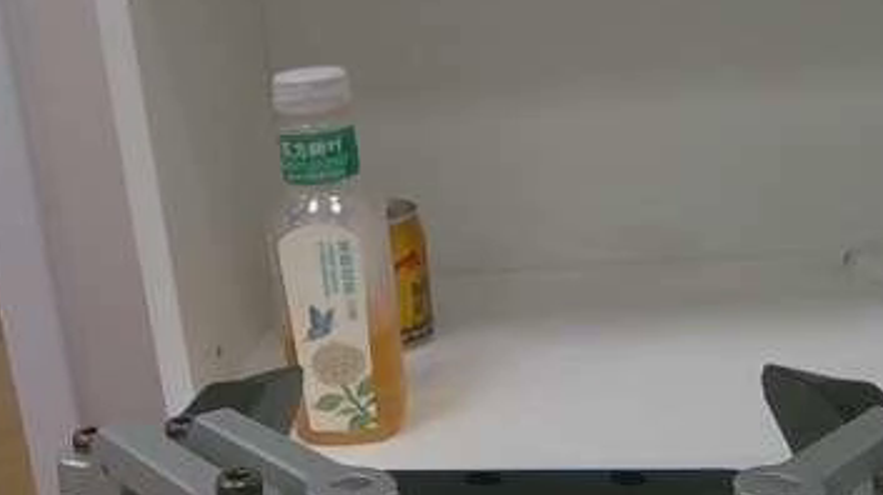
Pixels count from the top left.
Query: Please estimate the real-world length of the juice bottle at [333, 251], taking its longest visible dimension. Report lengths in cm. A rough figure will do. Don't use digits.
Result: twenty centimetres
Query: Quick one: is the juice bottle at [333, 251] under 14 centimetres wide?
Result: yes
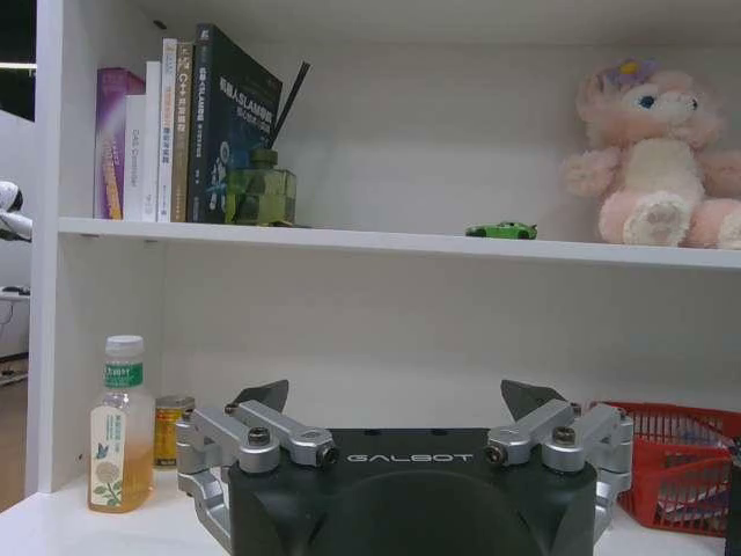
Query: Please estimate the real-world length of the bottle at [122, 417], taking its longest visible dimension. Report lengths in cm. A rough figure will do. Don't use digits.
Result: twenty centimetres
